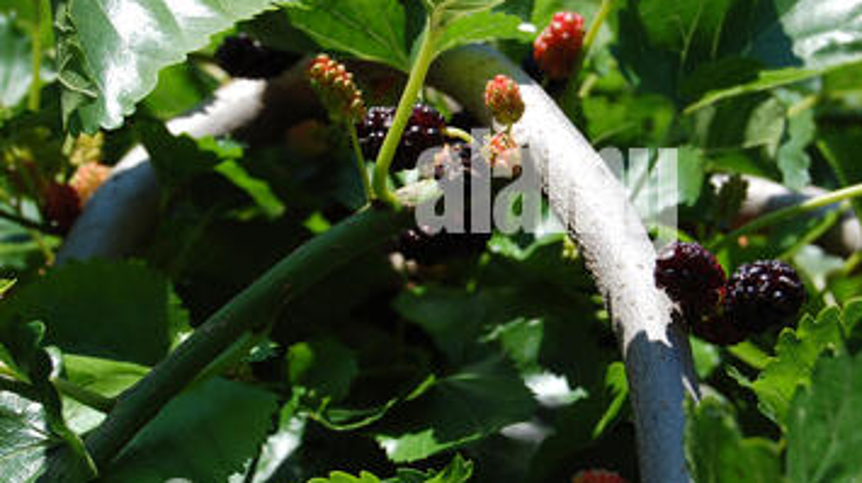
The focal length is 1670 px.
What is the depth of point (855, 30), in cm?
48.5
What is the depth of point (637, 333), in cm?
34.1
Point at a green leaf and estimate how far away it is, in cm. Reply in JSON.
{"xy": [826, 445], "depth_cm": 29.6}
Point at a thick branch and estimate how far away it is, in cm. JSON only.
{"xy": [617, 290], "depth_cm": 35.0}
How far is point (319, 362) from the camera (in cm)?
43.0
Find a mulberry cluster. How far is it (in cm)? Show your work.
Position in the image: (732, 294)
Opposite edges: (654, 275), (800, 309)
Apparent size = sqrt((800 - 654)^2 + (309 - 275)^2) = 150 px
True size ≈ 3.3 cm
Distance = focal length * true size / apparent size = 1670 * 3.3 / 150 = 36.7 cm
